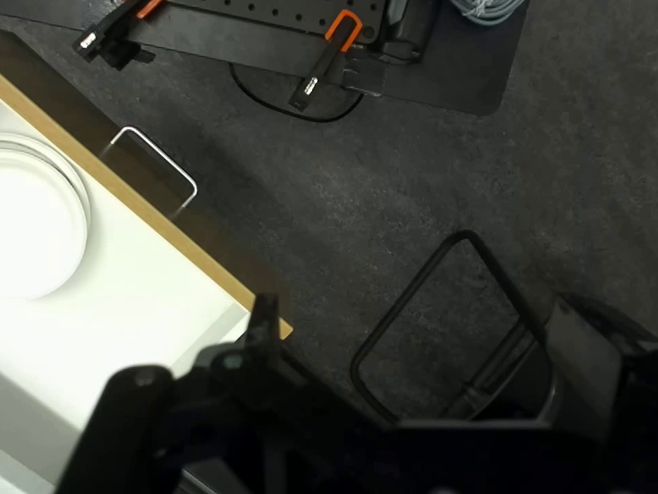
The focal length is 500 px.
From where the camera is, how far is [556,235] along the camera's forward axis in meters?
1.380

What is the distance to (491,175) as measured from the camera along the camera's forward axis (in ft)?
4.324

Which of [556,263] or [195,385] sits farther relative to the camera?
[556,263]

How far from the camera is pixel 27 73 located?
0.499 metres

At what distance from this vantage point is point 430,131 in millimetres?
1273

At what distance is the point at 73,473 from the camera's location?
8.2 centimetres

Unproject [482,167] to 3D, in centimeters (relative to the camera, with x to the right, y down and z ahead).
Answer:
(39.5, -20.4, 131.0)

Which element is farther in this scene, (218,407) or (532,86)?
(532,86)

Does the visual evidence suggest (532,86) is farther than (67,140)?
Yes

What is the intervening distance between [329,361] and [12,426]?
2.950 ft

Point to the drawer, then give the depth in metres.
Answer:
(125,272), 0.630 metres

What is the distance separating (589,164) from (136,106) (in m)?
1.154

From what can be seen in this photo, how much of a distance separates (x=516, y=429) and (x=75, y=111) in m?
0.555

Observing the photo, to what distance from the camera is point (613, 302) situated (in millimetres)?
1448

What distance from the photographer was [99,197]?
0.604m

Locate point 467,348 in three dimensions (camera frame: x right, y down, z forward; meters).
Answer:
(0.393, 0.289, 1.449)

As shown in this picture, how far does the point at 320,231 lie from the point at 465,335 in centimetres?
51.5

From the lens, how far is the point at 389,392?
1.467m
